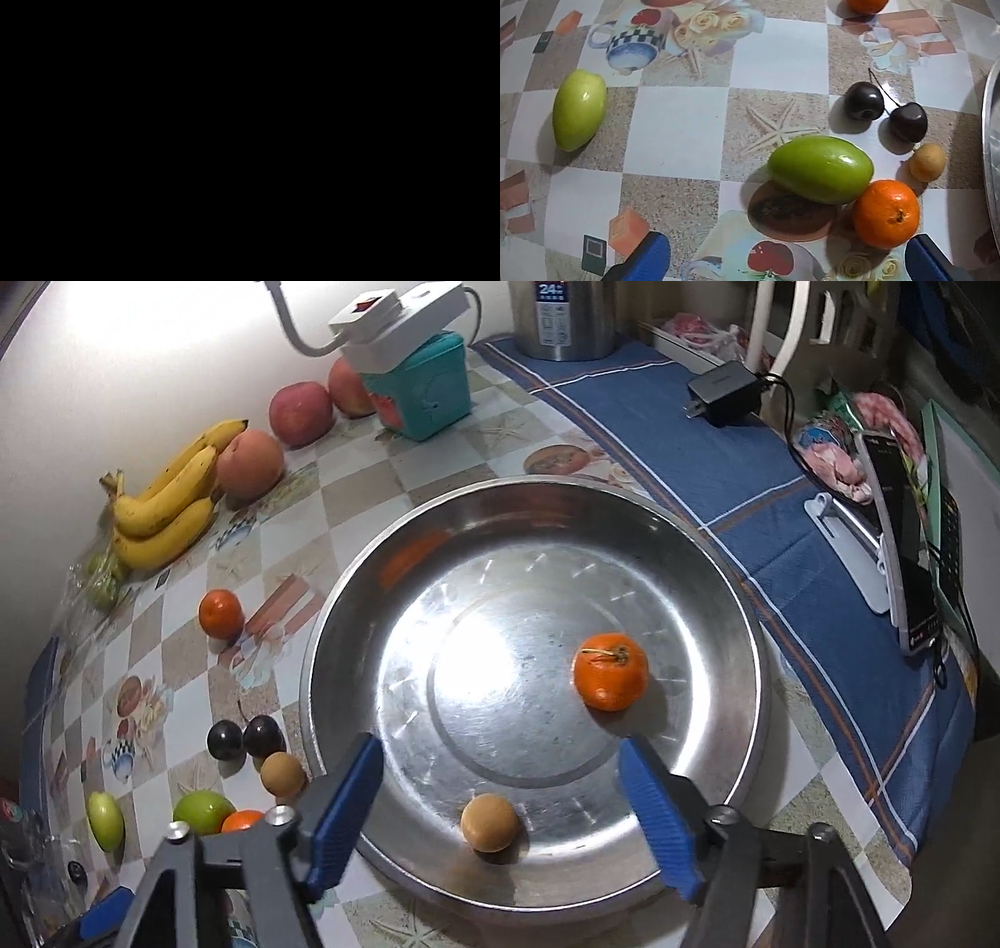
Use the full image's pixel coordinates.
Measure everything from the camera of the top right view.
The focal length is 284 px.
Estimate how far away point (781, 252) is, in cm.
16.0
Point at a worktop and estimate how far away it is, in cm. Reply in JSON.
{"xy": [684, 113], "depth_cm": 17.6}
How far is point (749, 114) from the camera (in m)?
0.179
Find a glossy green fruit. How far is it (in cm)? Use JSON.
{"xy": [820, 169], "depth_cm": 14.3}
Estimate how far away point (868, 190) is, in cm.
14.9
